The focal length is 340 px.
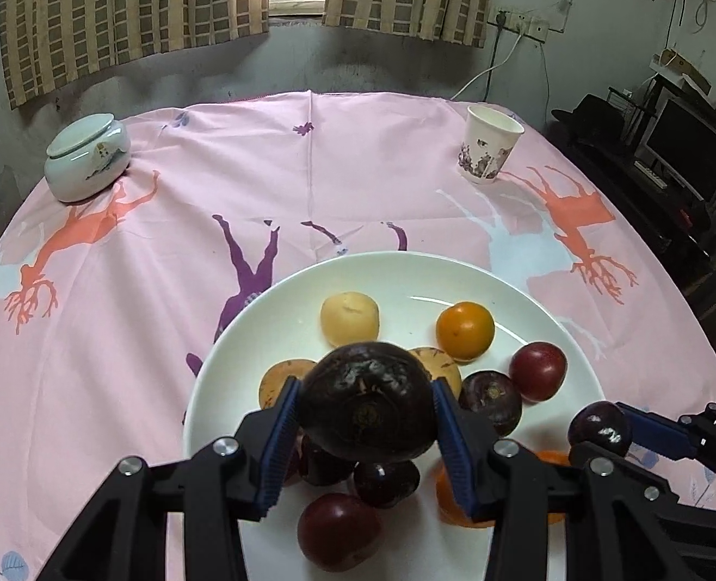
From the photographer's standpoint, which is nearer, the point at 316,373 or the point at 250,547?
the point at 316,373

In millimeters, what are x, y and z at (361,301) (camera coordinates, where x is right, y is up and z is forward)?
(2, -7, 200)

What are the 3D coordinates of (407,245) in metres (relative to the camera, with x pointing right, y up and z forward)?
(0.043, 0.040, 0.289)

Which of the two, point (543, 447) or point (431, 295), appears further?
point (431, 295)

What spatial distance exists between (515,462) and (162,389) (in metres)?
0.21

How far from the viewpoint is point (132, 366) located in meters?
0.19

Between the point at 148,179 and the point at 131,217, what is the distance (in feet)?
0.25

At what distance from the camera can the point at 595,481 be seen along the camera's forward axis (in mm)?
54

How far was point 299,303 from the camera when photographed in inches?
8.37

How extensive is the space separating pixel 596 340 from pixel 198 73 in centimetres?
111.8

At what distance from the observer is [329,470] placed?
14.7 cm

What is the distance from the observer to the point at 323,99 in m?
0.49

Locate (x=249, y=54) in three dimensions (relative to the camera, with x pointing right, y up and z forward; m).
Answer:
(-0.322, 0.695, 0.767)

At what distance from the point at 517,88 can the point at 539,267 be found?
1.04 meters

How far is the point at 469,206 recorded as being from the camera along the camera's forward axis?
0.34m

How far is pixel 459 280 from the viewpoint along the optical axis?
0.775ft

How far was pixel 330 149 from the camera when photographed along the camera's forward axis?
391 millimetres

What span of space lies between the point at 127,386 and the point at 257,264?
0.458ft

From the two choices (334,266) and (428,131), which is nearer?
(334,266)

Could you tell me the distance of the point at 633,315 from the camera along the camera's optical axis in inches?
10.09

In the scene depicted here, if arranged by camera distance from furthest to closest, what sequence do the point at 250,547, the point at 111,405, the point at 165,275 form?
1. the point at 165,275
2. the point at 111,405
3. the point at 250,547

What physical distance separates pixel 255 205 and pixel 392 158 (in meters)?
0.18

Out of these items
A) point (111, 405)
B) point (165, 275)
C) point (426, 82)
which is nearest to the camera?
point (111, 405)
